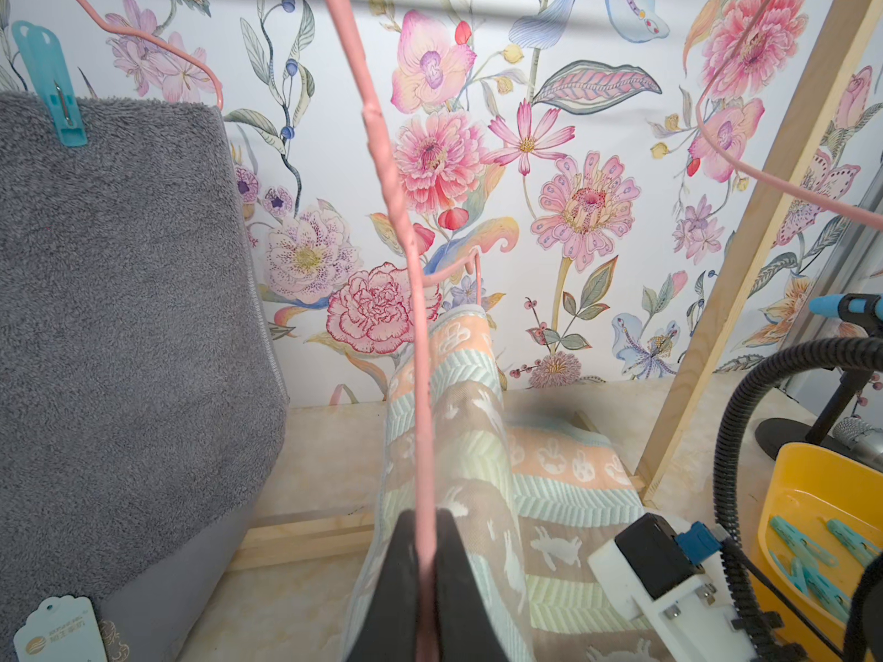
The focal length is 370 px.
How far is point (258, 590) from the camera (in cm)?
35.4
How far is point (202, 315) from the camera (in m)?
0.298
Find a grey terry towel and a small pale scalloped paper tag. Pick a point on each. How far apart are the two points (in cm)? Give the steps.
Grey terry towel: pixel (96, 391), depth ≈ 26.1 cm
Small pale scalloped paper tag: pixel (59, 635), depth ≈ 25.8 cm
Gap across the image ≈ 16.1 cm
Depth gap = 26.1 - 25.8 = 0.3 cm
Distance = √(gap across the image² + depth gap²) = √(16.1² + 0.3²) = 16.1 cm
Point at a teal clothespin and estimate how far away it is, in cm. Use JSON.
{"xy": [37, 42], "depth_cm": 20.1}
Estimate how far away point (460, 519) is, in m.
0.156
